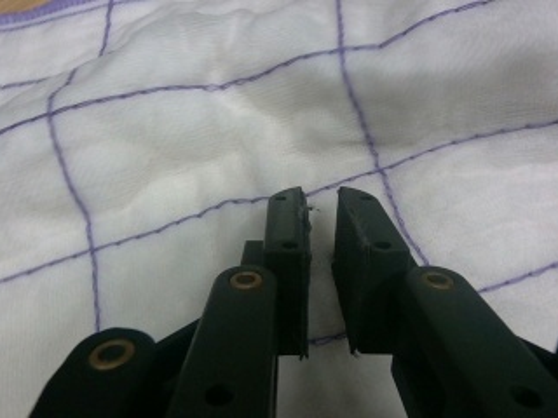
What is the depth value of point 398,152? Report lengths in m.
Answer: 0.13
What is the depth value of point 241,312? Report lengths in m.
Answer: 0.06
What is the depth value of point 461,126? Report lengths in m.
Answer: 0.13
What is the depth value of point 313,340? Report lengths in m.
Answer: 0.09
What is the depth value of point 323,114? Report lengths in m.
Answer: 0.13
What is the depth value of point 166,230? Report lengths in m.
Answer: 0.11
